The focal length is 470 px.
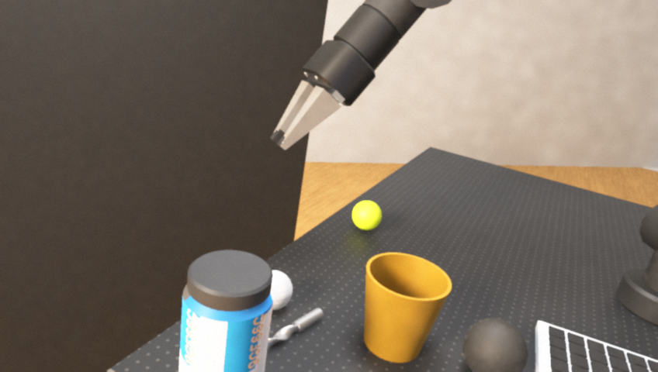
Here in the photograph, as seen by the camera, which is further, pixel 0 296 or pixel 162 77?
pixel 162 77

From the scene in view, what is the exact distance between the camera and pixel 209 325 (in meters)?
0.316

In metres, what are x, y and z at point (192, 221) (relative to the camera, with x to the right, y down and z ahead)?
(-0.288, 0.074, 0.995)

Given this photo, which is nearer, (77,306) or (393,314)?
(393,314)

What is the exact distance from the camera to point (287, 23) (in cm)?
109.1

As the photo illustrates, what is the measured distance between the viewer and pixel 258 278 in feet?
1.088

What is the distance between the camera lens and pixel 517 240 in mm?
741

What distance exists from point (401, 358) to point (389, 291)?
78 mm

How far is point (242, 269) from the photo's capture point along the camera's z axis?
1.114 ft

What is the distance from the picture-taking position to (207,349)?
0.324 meters

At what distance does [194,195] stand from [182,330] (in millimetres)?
668

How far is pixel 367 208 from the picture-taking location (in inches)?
26.44

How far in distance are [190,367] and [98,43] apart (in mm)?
533

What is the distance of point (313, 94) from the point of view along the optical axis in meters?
0.474

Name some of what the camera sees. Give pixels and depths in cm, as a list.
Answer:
- ball (495, 347): 41.1 cm
- jar (226, 313): 31.7 cm

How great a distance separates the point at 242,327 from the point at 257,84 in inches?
31.91

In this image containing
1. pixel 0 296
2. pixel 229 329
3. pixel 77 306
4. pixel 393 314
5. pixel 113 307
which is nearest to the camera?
pixel 229 329

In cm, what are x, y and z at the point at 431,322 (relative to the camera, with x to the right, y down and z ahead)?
(9.3, 12.3, 42.7)
